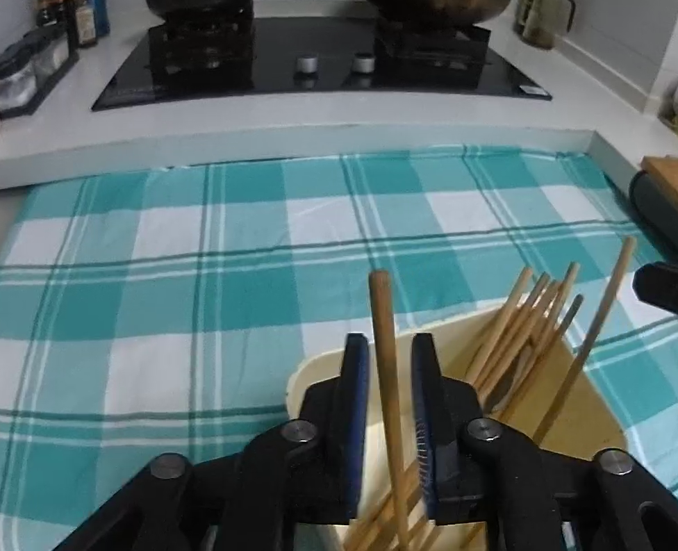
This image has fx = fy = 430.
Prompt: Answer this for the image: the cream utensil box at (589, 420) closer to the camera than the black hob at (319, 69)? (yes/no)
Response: Yes.

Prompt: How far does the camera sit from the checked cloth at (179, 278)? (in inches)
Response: 15.7 in.

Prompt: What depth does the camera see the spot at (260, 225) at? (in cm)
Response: 45.5 cm.

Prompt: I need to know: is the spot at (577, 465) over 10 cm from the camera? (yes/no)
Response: No.

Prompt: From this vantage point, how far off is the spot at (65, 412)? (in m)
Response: 0.295 m.

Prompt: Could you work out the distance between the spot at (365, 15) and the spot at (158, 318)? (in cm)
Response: 86.9 cm.

